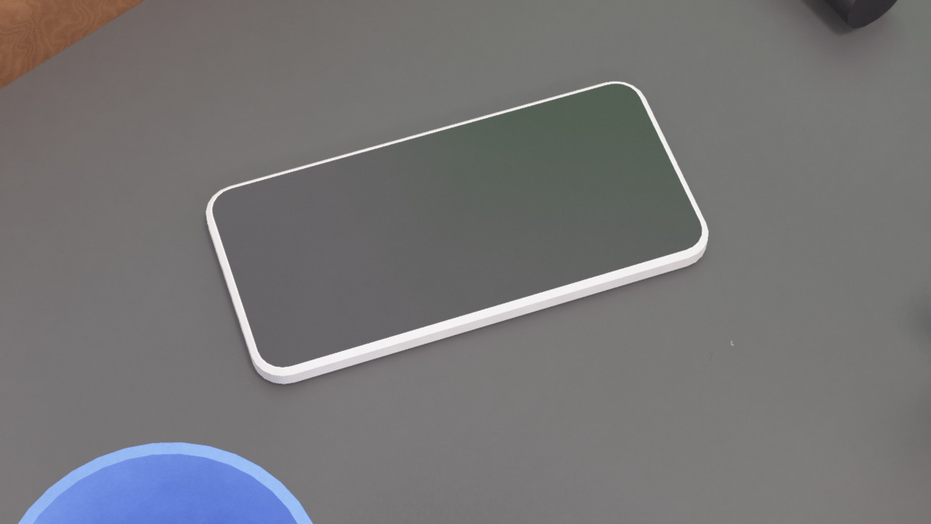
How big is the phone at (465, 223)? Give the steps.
Physical size ≈ 14.6 cm
Endpoints: (230, 293), (676, 161)
Size in the image = √((676 - 230)² + (293 - 161)²) = 465 px
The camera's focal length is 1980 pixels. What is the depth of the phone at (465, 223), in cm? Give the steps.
Depth = focal length · physical size / size in the image = 1980 · 14.6 / 465 = 62.2 cm
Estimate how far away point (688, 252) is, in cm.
61.0
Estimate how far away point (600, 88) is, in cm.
64.2
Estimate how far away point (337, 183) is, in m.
0.62
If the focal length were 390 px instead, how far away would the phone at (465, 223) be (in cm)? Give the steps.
Depth = focal length · physical size / size in the image = 390 · 14.6 / 465 = 12.2 cm
